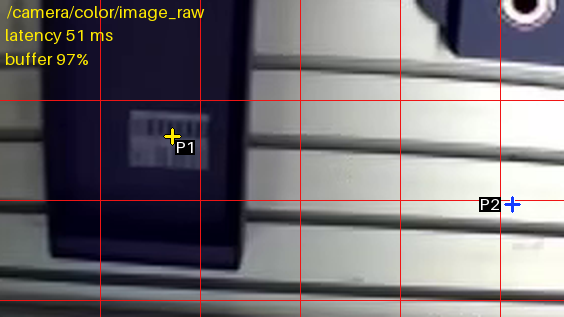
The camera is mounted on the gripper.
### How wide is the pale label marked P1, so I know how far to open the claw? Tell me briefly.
About 0.03 meters, judging by the image.

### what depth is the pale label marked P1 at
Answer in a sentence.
I'd estimate 0.46 meters.

